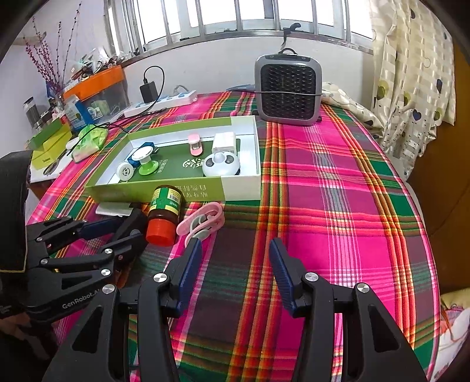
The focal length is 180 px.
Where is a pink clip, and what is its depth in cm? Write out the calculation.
Location: (208, 219)
Edge pixels: (194, 212), (209, 235)
Span in pixels = sqrt((209 - 194)**2 + (235 - 212)**2) = 27 px
True span ~ 2.6 cm
Depth = focal length * true span / span in pixels = 180 * 2.6 / 27 = 17.3 cm
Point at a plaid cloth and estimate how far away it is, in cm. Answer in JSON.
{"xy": [341, 211], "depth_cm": 16.8}
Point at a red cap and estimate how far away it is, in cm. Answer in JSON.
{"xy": [160, 231], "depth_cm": 14.7}
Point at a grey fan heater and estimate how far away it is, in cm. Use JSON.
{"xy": [288, 81], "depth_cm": 24.1}
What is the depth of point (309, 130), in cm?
28.9
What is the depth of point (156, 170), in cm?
24.6
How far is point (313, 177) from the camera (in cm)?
20.5
